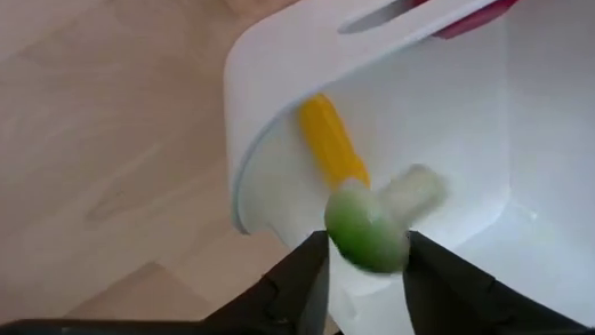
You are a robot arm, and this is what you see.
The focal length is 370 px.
which one is more distant pixel 155,169 or pixel 448,135 Answer: Pixel 448,135
which one is more distant pixel 91,280 or pixel 95,54 Answer: Pixel 91,280
which one is more distant pixel 572,226 or pixel 175,130 Answer: Pixel 572,226
Work out how far pixel 155,169 is from pixel 91,280. Answer: 2.6 inches
Less than 20 inches from the camera: is that where pixel 565,172 is? Answer: Yes
